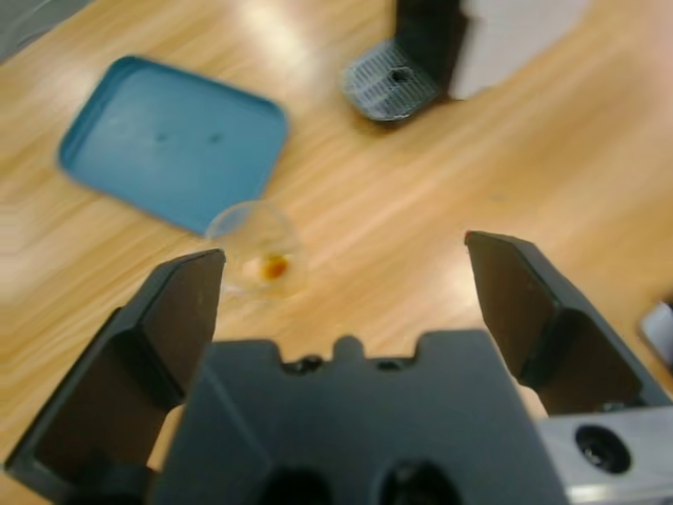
Measured from the camera, the little light-brown coffee is 32cm away.
To fit around the tray, the fingers should spread 17cm.
The actual distance between the tray at (172, 141) and the little light-brown coffee at (273, 266) is close to 19cm.
